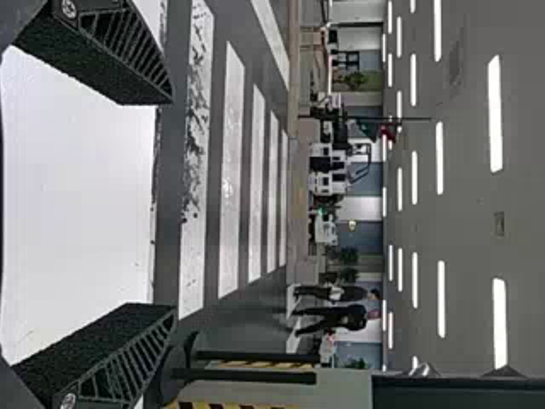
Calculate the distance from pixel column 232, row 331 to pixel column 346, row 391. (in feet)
About 4.6ft.
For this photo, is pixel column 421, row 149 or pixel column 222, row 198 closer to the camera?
Pixel column 222, row 198 is nearer the lens.
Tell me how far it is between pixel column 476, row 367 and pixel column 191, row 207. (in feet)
About 13.3ft.
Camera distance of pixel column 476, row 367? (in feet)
Estimated at 14.3ft.
